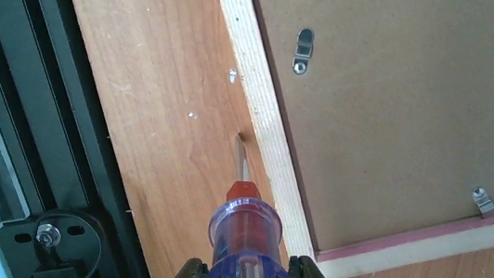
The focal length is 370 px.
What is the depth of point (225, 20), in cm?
19.4
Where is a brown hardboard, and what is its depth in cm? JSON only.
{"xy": [411, 111], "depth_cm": 20.4}
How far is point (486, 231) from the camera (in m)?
0.220
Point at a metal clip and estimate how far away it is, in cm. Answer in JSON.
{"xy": [304, 49], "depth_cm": 19.6}
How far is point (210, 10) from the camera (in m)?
0.193
